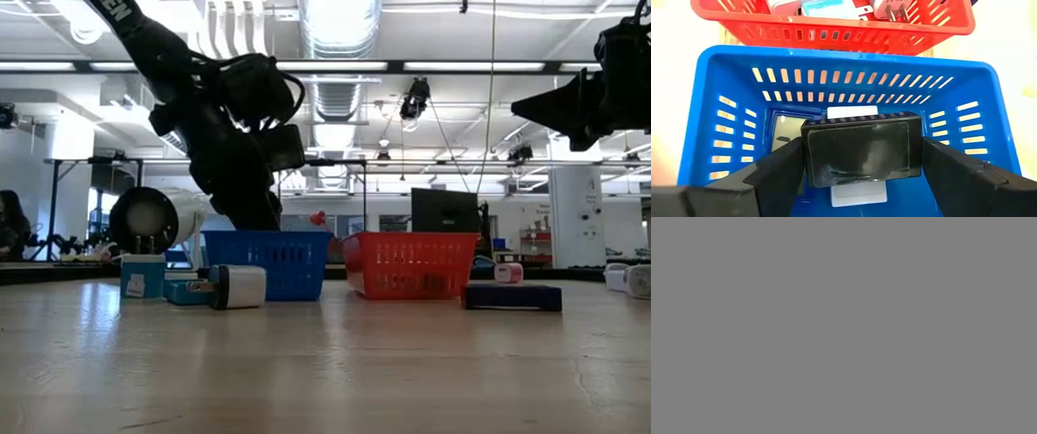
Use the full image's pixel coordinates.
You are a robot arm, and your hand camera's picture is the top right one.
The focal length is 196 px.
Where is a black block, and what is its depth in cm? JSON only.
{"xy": [862, 148], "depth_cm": 10.4}
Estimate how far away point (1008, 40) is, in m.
0.199
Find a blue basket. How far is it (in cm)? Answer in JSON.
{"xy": [718, 102], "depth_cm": 8.9}
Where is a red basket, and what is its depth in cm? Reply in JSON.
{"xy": [833, 27], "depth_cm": 10.3}
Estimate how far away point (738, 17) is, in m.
0.093
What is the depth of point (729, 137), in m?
0.098
